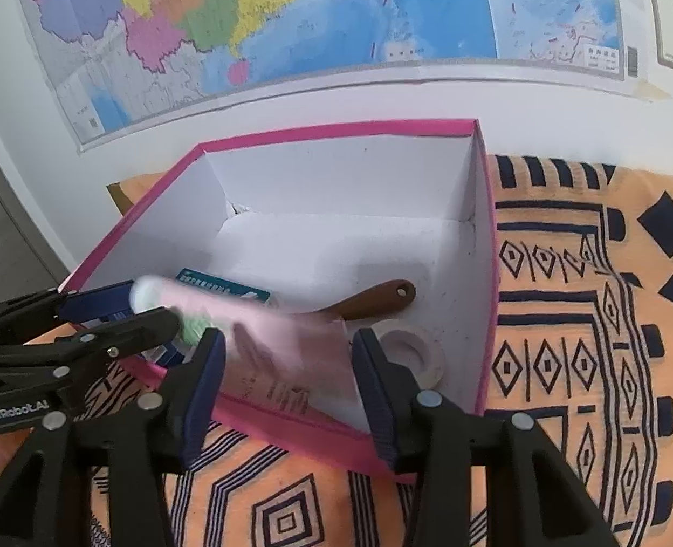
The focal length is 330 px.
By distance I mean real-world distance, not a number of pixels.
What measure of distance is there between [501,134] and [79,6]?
2.018 ft

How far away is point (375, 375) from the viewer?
9.1cm

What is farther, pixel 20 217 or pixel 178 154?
pixel 20 217

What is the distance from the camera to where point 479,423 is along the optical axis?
7.2 centimetres

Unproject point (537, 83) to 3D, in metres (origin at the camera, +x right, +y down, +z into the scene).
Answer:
(0.185, -0.159, 0.217)

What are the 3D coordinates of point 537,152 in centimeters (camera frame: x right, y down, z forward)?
(19.9, -11.0, 26.2)

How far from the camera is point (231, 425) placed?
7.92 inches

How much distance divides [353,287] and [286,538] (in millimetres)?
199

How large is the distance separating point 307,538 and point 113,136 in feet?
2.100

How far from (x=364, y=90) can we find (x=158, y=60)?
282mm

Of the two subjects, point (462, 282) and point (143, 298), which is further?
point (462, 282)

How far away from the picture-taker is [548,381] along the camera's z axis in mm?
184

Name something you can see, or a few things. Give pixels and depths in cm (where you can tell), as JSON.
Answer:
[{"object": "tube", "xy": [279, 346]}, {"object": "white tape roll", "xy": [408, 351], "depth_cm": 22.5}, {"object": "brown handle", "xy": [370, 300], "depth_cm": 24.7}, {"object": "box", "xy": [327, 130], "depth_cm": 27.5}, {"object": "orange patterned cloth", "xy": [624, 346]}]

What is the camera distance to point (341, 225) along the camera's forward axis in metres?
0.335

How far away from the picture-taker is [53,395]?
0.083 metres

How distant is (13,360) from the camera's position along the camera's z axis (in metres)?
0.086

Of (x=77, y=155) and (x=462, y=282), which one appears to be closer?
(x=462, y=282)

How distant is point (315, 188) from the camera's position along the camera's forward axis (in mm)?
329
